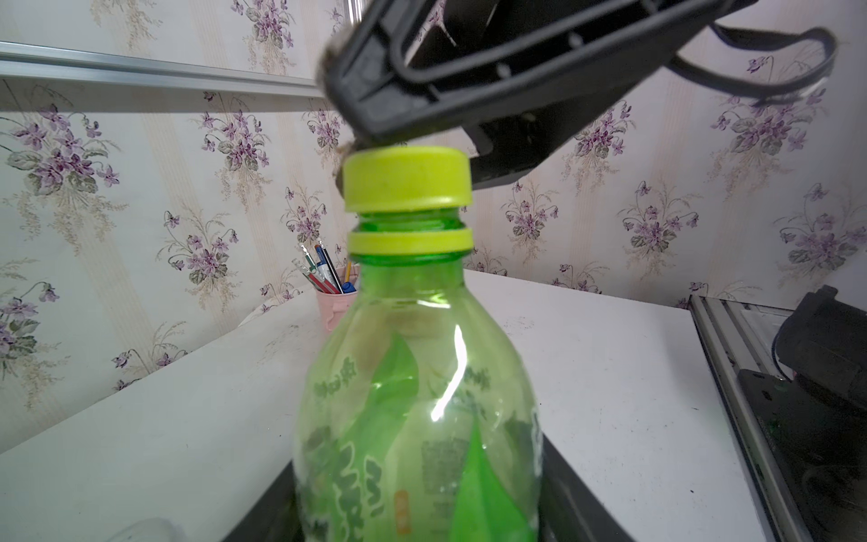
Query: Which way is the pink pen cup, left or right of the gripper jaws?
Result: Left.
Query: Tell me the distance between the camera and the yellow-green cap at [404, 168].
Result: 6.6 centimetres.
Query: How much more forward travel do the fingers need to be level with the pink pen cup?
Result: 27.3 centimetres.
